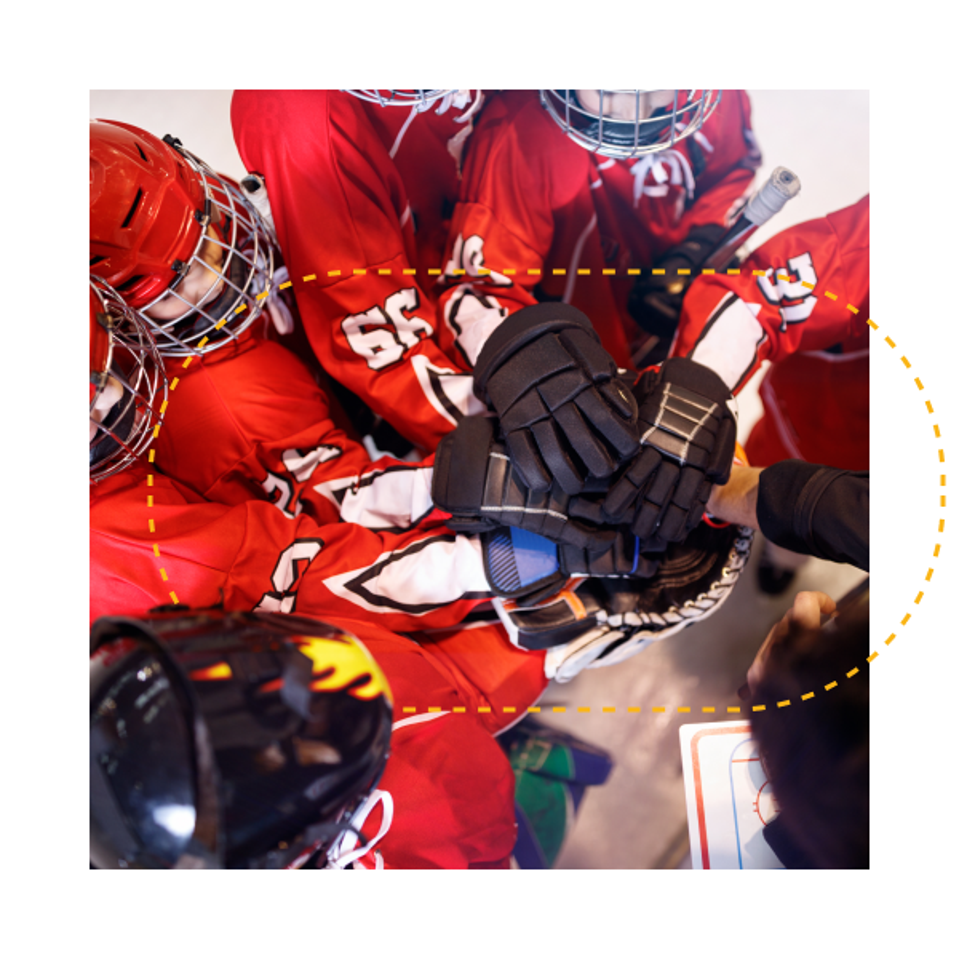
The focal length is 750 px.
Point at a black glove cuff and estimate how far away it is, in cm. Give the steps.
Position in the image: (523, 336)
Edges: (473, 368), (574, 307)
Size in the image = sqrt((574 - 473)^2 + (368 - 307)^2) = 118 px
True size: about 13.6 cm
Distance from the camera = focal length * true size / size in the image = 750 * 13.6 / 118 = 86.4 cm
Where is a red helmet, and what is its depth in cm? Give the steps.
Position in the image: (175, 238)
Edges: (98, 120), (237, 333)
Size in the image = sqrt((237 - 98)^2 + (333 - 120)^2) = 254 px
True size: about 29.1 cm
Distance from the camera = focal length * true size / size in the image = 750 * 29.1 / 254 = 85.9 cm
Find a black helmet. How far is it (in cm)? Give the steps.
Position in the image: (227, 739)
Edges: (90, 764), (390, 710)
Size in the image = sqrt((390 - 90)^2 + (764 - 710)^2) = 305 px
True size: about 26.7 cm
Distance from the camera = focal length * true size / size in the image = 750 * 26.7 / 305 = 65.7 cm
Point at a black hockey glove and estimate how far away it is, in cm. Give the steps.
Position in the image: (557, 397)
Edges: (517, 314), (595, 477)
Size in the image = sqrt((595 - 517)^2 + (477 - 314)^2) = 181 px
True size: about 20.1 cm
Distance from the camera = focal length * true size / size in the image = 750 * 20.1 / 181 = 83.3 cm
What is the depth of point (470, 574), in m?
0.961
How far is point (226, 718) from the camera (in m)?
0.646
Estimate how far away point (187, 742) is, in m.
0.633
